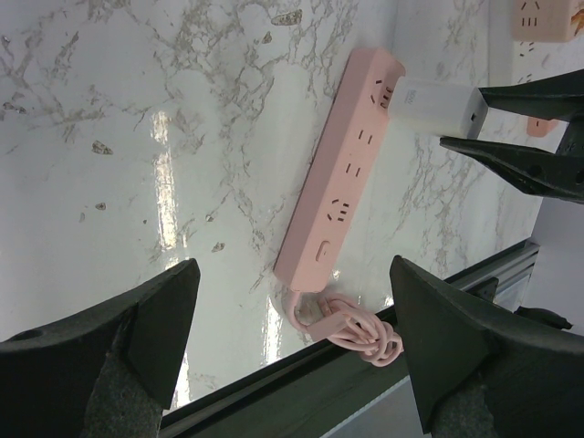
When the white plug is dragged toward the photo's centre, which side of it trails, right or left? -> right
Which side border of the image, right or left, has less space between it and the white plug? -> right
